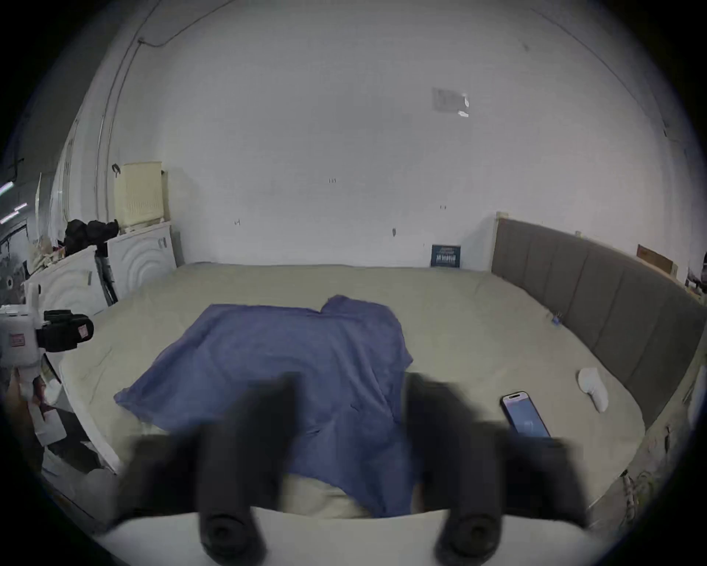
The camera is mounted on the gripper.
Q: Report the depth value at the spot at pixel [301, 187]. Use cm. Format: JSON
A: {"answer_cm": 109.0}
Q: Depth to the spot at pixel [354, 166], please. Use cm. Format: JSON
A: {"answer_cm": 102.1}
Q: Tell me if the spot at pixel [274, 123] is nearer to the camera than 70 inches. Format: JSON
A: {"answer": true}
